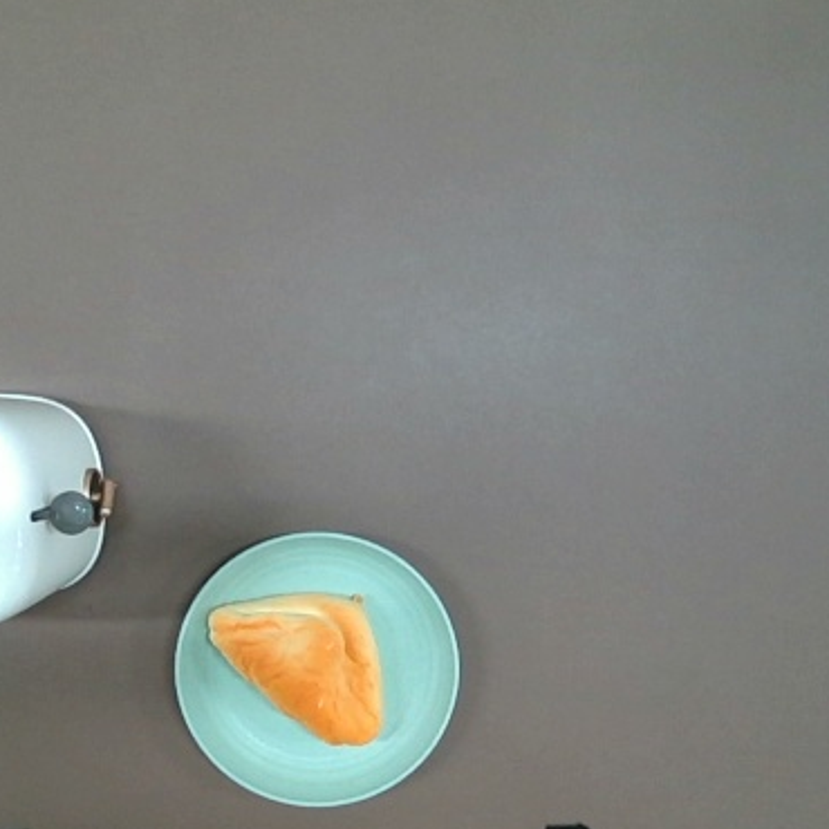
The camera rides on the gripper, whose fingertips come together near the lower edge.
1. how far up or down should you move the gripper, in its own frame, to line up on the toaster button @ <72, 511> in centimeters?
1.7 cm up
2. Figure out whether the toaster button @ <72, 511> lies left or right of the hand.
left
